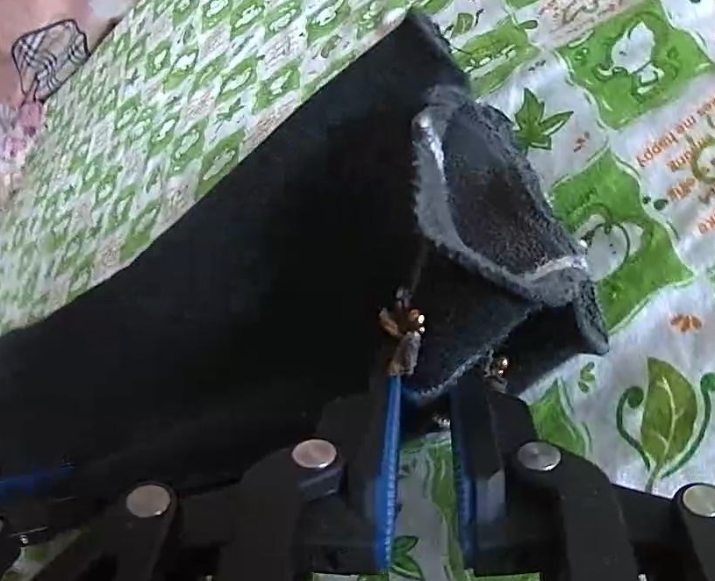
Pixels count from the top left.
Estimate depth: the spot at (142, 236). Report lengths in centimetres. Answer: 34.4 centimetres or so.
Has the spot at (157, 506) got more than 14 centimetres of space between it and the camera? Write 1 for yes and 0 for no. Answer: 0
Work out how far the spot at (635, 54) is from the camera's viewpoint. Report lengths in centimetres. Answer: 14.7 centimetres.
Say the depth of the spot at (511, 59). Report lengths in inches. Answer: 7.4 inches from the camera.
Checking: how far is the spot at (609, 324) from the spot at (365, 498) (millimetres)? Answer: Around 79 millimetres.
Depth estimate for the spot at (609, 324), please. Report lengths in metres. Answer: I'd say 0.124 metres.
